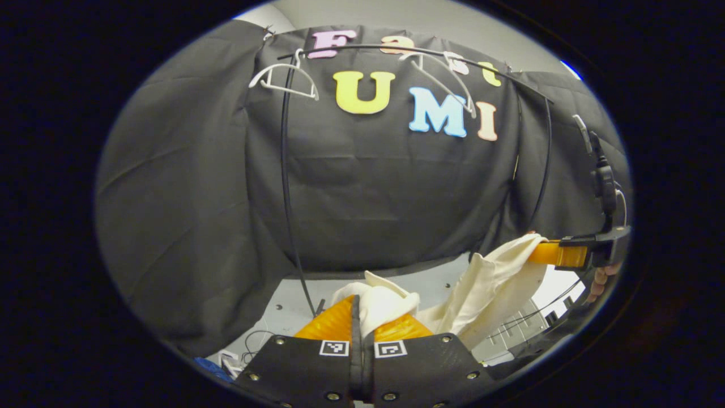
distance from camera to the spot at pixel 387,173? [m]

About 0.927 m.

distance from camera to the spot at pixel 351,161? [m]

About 0.881 m.

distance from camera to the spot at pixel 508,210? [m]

About 1.037 m.

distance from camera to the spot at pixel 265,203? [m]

About 0.918 m.

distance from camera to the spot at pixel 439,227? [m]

About 1.151 m.

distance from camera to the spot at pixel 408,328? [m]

About 0.081 m.

